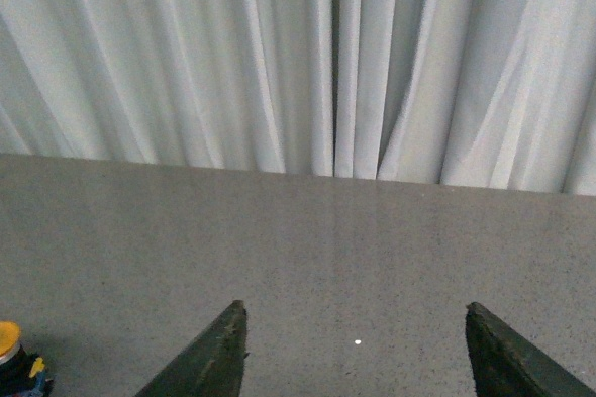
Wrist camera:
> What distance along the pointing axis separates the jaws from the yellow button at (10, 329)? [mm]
157
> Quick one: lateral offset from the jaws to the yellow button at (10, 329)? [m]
left: 0.259
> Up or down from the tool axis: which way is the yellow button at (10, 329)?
down
